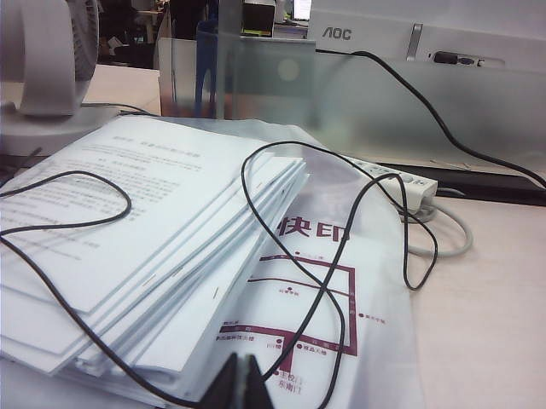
Which way should the power strip @ (409, 182) slide to reach the farther side edge of the photo, right or left?
left
Gust hitting the power strip @ (409, 182) on its centre-facing side: would it move right or left in the photo?
right
